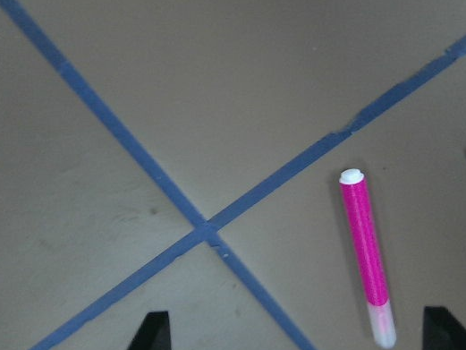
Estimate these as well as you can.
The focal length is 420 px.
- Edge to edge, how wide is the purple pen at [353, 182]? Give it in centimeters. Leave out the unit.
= 1.5
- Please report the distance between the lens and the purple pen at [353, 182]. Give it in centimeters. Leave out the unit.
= 25.8
